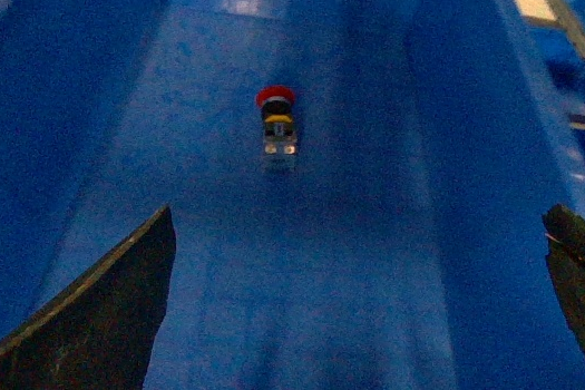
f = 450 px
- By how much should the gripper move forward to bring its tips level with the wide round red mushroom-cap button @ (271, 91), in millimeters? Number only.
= 330
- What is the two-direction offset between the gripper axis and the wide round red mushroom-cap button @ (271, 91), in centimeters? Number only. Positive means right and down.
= -5.1, 12.1
